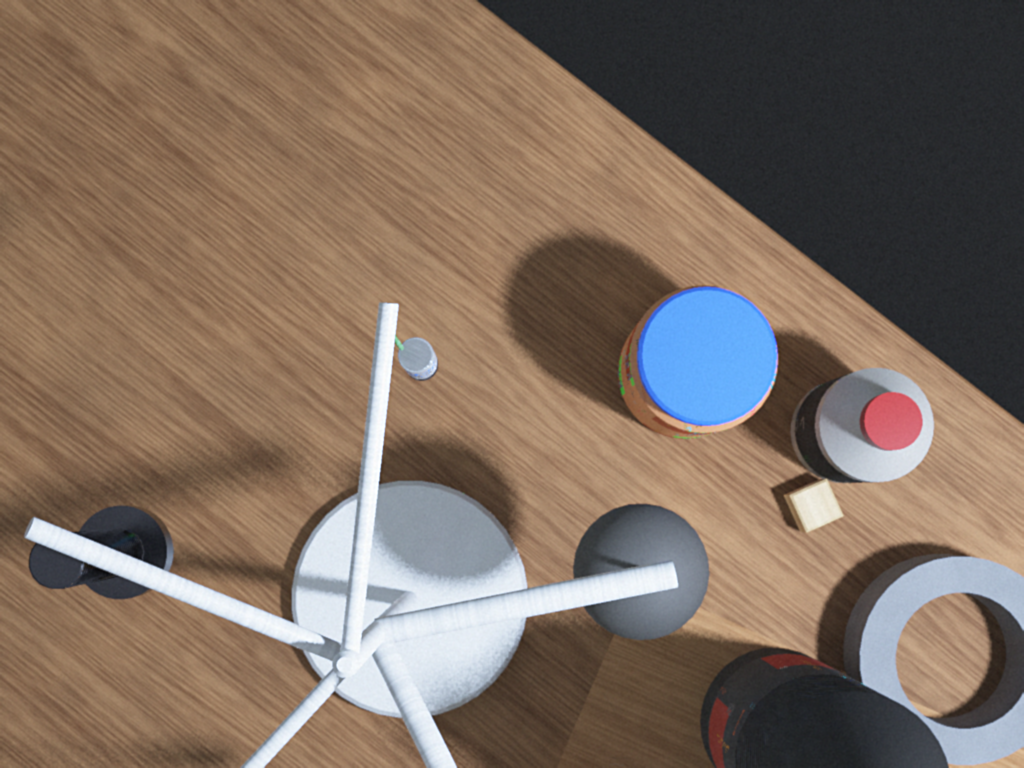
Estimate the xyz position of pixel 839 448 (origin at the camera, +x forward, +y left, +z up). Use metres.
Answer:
(0.918, -0.174, -0.034)

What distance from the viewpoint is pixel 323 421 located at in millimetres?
1021

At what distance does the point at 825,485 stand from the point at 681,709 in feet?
0.512

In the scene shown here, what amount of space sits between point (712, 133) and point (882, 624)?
2.759ft

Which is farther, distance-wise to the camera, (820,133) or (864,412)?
(820,133)

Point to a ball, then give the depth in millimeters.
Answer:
(639,546), 816 millimeters

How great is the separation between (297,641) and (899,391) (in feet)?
1.362

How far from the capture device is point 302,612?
3.279 ft

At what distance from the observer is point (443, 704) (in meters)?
0.996

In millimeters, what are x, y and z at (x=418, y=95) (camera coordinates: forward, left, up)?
(1034, 56, 173)

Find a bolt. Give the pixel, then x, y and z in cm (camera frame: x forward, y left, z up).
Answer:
(122, 536), at (67.5, 15.2, -6.0)

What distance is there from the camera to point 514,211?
1030 mm

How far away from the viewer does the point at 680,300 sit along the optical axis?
35.47 inches

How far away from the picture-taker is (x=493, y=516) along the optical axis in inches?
39.61

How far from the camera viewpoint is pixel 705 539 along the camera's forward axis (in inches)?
40.04

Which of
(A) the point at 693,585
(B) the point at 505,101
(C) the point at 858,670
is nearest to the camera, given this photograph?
(A) the point at 693,585

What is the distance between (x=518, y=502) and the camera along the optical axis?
1.018 metres

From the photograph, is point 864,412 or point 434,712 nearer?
point 864,412

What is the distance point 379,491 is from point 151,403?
5.77 inches
